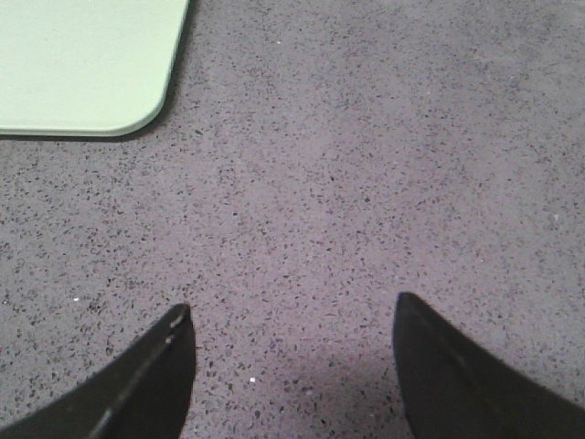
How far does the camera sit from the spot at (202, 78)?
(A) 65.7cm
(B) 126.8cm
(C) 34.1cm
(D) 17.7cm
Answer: (C)
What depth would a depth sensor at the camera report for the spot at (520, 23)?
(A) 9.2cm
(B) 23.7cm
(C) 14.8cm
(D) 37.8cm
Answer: (D)
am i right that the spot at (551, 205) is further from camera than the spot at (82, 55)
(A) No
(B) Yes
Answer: (A)
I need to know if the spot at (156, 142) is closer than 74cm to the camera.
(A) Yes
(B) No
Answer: (A)
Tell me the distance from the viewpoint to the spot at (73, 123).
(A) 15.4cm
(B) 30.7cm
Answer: (B)
